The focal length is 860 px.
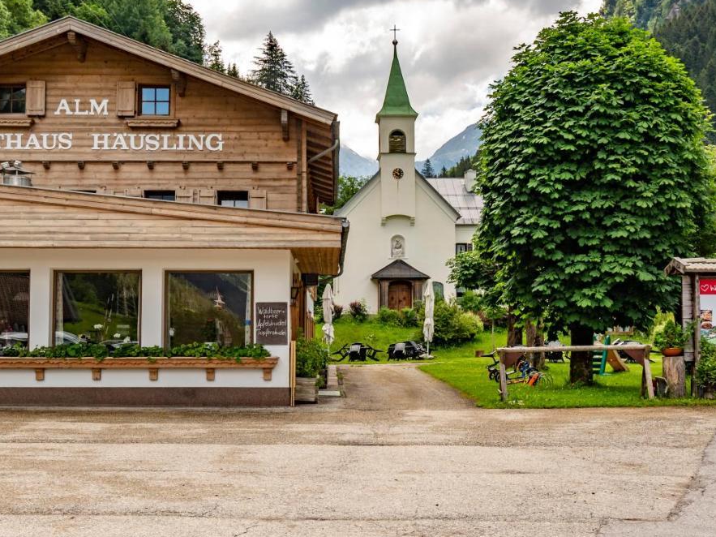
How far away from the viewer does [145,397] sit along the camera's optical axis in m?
15.5

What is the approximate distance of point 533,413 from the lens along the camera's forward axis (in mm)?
15283

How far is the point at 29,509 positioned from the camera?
7.27 meters

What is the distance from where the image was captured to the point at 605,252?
1855 cm

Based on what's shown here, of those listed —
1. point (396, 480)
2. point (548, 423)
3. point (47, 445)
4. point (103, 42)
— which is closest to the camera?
point (396, 480)

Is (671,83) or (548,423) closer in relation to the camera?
(548,423)

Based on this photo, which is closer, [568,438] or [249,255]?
[568,438]

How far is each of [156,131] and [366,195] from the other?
33491 mm

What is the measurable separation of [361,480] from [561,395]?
9.56 m

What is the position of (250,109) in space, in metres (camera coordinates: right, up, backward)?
(-2.74, 4.02, -21.93)

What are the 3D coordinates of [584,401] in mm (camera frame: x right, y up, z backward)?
(4307, -2541, -16474)

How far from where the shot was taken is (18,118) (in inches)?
854

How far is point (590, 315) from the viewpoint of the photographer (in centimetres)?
1873

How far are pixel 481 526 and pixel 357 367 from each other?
999 inches

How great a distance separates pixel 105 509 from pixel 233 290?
8682 millimetres

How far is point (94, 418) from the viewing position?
13703mm

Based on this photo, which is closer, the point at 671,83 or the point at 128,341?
the point at 128,341

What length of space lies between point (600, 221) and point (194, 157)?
10.0 m

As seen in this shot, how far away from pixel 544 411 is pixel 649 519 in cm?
843

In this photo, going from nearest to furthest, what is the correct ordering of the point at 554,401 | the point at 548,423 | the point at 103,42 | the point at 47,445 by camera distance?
the point at 47,445, the point at 548,423, the point at 554,401, the point at 103,42

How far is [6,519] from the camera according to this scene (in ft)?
22.7

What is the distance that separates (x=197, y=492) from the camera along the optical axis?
8.10m

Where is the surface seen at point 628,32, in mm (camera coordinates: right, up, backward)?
(6181, 5411, -19879)
